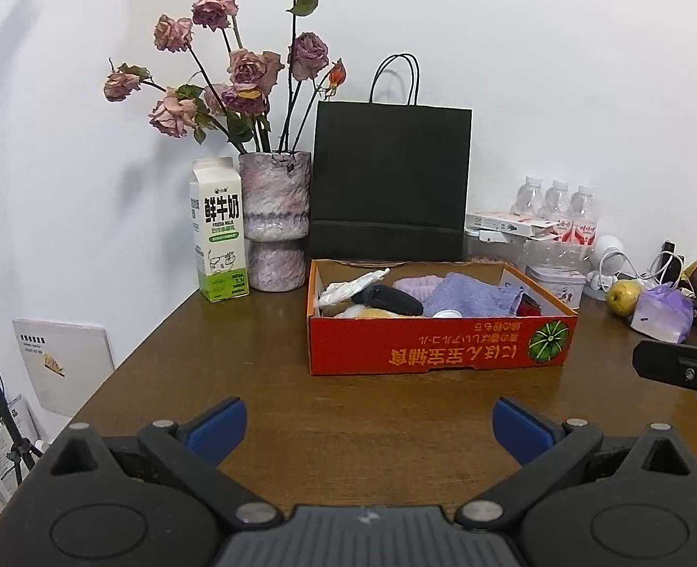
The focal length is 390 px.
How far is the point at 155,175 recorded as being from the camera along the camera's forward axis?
715 mm

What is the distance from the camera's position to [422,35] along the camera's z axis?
608 millimetres

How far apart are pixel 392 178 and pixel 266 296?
11.18 inches

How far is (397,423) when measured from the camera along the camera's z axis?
0.339 meters

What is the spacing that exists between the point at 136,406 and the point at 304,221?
15.72 inches

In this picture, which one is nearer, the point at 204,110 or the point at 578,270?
the point at 204,110

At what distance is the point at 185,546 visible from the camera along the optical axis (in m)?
0.046

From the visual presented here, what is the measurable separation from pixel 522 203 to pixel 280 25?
1.906ft

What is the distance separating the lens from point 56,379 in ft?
2.915

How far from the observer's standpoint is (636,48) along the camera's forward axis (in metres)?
0.556

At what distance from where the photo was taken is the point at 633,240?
697 millimetres

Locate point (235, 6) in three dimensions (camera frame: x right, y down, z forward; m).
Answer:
(-0.154, -0.367, 0.401)

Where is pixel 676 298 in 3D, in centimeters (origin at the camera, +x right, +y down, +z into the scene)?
(56.1, 1.7, 48.6)

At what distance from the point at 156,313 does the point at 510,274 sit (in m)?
0.745

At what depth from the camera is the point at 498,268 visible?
0.619m

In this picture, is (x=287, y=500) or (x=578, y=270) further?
(x=578, y=270)

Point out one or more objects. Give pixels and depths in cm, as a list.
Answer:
- red cardboard box (440, 346): 40.8 cm
- milk carton (220, 229): 58.5 cm
- white crumpled wrapper (352, 286): 48.6 cm
- dark pouch (391, 299): 44.6 cm
- black paper bag (391, 183): 59.9 cm
- purple cloth (468, 297): 48.8 cm

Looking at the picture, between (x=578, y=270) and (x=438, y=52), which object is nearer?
(x=438, y=52)
